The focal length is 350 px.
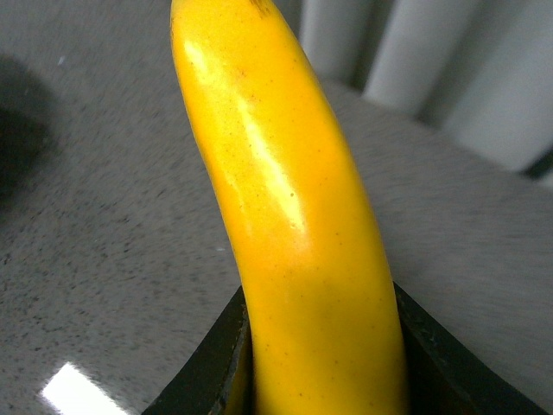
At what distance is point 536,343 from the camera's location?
220 mm

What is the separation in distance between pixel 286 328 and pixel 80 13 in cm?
45.9

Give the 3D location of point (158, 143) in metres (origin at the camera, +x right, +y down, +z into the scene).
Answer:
(-0.103, -0.059, 0.298)

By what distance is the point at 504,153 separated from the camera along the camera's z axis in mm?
293

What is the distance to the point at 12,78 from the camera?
339mm

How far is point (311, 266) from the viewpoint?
0.068 m

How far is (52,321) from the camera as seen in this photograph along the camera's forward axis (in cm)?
23.0

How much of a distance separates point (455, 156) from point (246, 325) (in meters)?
0.281

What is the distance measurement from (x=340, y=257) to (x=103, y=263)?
22.9 cm

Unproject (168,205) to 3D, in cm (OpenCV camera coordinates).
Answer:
(-8.5, -0.5, 27.0)

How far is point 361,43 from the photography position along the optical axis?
1.006 ft

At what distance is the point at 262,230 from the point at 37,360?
0.755 ft

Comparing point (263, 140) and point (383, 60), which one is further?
point (383, 60)

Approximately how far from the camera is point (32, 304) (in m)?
0.235

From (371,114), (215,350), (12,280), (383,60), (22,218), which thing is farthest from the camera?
(371,114)

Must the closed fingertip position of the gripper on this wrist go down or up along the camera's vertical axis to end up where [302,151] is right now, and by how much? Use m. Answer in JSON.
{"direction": "up", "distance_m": 0.035}

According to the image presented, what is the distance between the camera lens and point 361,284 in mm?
69

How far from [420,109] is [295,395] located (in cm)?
31.9

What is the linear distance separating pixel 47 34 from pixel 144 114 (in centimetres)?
17.3

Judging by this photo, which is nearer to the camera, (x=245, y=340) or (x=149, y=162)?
(x=245, y=340)

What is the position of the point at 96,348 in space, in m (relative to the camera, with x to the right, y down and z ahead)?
(-0.117, 0.089, 0.222)

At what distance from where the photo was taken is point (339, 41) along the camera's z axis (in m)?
0.320

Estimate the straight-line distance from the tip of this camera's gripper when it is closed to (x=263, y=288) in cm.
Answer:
3.2

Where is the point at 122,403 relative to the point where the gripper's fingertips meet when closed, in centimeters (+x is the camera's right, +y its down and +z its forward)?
(-10.2, 9.4, 10.7)

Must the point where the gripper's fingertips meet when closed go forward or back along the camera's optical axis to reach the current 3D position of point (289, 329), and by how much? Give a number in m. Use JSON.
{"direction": "back", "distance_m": 0.032}

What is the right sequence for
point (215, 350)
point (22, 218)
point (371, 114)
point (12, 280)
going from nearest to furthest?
point (215, 350) < point (12, 280) < point (22, 218) < point (371, 114)
